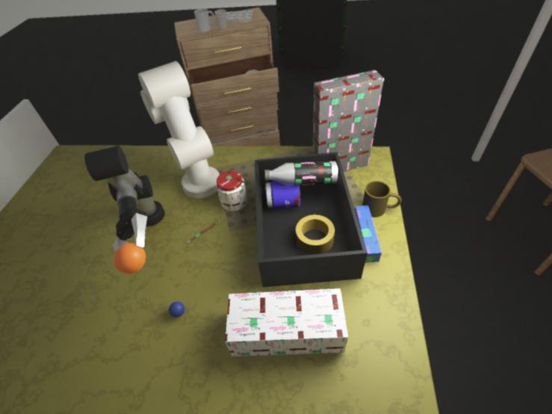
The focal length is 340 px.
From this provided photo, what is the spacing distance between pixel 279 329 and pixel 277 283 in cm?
17.3

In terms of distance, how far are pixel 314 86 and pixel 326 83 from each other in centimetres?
3.2

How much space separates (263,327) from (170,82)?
682 millimetres

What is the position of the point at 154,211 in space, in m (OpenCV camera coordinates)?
(-0.384, 0.016, 1.049)

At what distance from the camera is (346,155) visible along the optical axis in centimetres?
111.0

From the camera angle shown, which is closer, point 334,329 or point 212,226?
point 334,329

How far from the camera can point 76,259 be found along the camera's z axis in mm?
988

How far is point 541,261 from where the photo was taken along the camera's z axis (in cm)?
179.4

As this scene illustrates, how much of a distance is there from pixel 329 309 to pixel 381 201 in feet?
1.25

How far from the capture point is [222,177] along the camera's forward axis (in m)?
1.03

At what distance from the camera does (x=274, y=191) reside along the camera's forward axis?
3.293 feet

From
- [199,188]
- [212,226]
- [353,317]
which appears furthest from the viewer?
[199,188]

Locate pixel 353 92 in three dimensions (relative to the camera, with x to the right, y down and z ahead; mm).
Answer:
(217, -320, 945)

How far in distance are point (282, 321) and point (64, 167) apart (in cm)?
109.3

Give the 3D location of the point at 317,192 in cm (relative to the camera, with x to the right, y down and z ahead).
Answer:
(13.7, -4.7, 110.1)

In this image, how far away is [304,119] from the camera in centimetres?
283.0

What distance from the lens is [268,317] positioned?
2.401 ft

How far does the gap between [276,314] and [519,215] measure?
6.327 ft

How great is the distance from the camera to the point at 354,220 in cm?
86.2

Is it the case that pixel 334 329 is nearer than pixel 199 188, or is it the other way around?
pixel 334 329

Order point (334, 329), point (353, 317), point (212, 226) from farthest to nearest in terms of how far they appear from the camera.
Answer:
point (212, 226) > point (353, 317) > point (334, 329)

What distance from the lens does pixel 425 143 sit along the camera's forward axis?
2.51 meters
